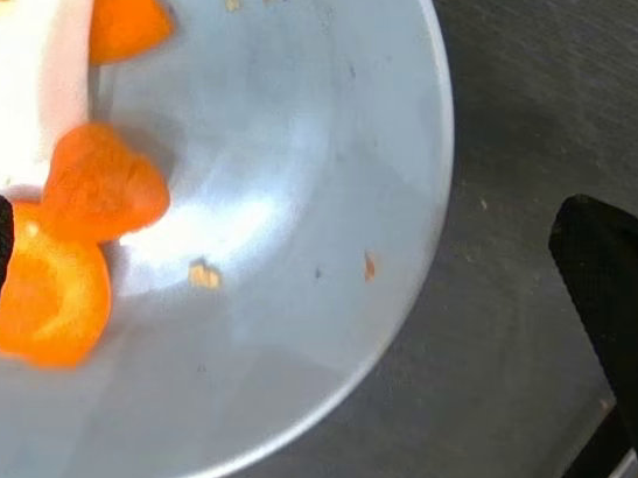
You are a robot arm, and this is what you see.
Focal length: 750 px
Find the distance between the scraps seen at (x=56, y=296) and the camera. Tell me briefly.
Looking through the camera, the scraps seen at (x=56, y=296) is about 14.3 centimeters away.
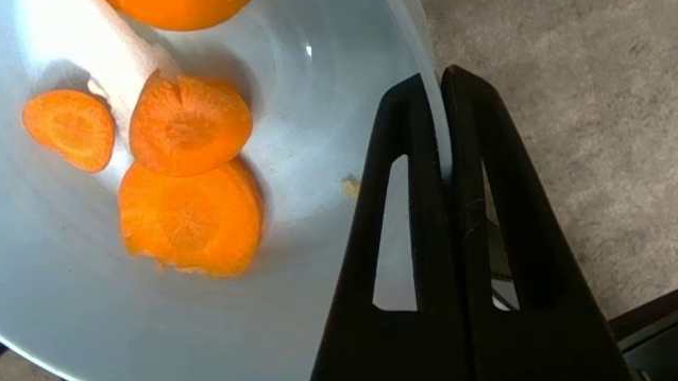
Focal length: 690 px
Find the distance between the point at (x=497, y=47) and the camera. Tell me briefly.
Looking through the camera, the point at (x=497, y=47) is about 74.4 centimeters away.
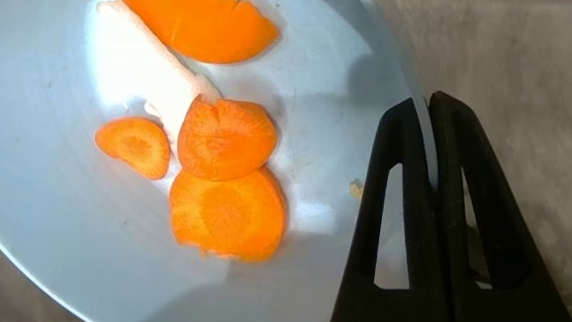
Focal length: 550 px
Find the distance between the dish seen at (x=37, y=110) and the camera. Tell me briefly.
Looking through the camera, the dish seen at (x=37, y=110) is about 15.6 centimeters away.
